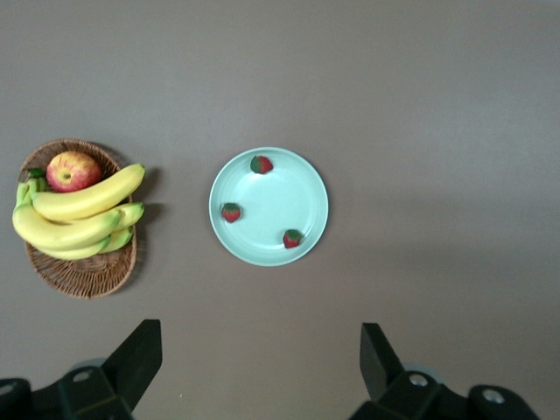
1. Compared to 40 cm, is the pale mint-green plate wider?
nope
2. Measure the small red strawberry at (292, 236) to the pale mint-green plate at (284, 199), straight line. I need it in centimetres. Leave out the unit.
6.6
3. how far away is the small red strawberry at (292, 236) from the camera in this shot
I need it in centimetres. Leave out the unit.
56.8
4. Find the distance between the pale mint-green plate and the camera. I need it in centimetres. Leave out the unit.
58.1
